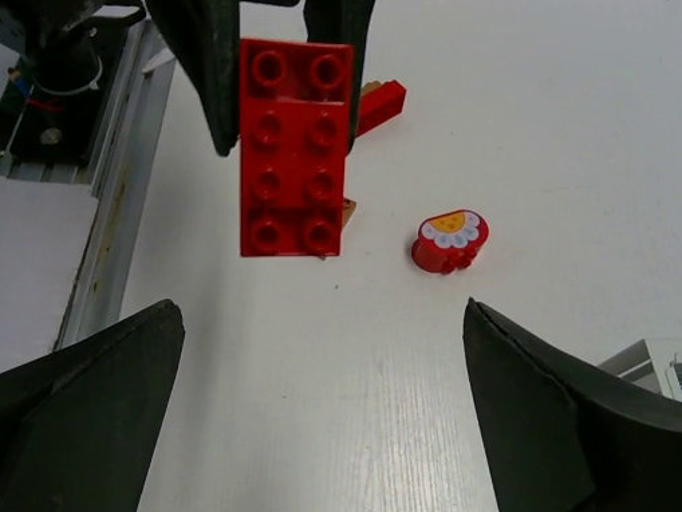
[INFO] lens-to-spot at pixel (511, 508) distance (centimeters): 10.9
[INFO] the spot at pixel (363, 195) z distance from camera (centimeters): 49.8
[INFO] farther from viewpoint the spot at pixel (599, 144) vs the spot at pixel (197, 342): spot at pixel (599, 144)
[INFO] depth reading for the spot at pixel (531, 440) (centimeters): 9.8
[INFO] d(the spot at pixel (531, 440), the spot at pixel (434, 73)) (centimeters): 55.1
